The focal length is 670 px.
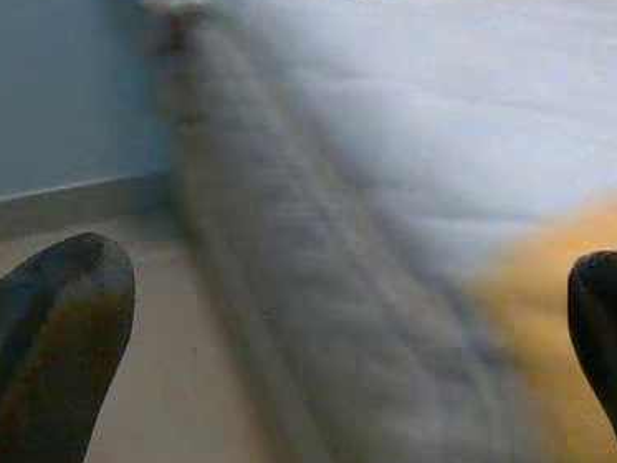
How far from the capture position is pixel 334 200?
0.519 meters

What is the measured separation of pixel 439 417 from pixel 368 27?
1.162 ft

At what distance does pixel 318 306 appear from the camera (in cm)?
57.1

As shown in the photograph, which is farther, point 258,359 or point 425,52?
point 258,359

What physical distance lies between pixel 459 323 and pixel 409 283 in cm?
5.9

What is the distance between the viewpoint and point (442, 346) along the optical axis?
371 mm

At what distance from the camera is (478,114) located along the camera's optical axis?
44.8 centimetres

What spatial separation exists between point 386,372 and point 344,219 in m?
0.122

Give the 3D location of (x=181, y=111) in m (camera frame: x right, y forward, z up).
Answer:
(-0.203, 1.059, 0.191)

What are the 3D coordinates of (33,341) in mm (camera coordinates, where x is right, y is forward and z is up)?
(-28, 69, -11)

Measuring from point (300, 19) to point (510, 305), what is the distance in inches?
15.92

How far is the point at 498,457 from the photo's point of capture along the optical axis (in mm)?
324

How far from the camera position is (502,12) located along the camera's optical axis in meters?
0.582

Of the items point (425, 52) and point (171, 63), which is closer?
point (425, 52)

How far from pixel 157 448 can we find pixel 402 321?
59.7cm

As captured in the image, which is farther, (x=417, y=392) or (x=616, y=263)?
(x=417, y=392)

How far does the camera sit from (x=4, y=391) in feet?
0.205

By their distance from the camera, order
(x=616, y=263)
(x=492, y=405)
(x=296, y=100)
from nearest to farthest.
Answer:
(x=616, y=263)
(x=492, y=405)
(x=296, y=100)

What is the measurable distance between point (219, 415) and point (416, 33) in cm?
60.3

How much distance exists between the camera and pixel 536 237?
345 millimetres

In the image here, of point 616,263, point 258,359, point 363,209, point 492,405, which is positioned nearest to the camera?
point 616,263

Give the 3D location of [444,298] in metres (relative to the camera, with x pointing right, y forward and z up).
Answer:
(0.076, 0.378, -0.037)

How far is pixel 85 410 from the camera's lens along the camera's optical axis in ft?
0.285
